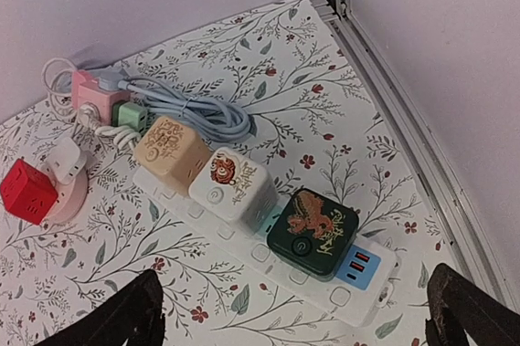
- How far must you still advance to be level with the white plug block @ <233, 185> in mm? Roughly is fine.
- 147 millimeters
- With 100 millimeters more along my pointing direction, would I still be short of the red cube socket @ <28, 193>?
- yes
- State whether the red cube socket @ <28, 193> appears left or right of the gripper.
- left
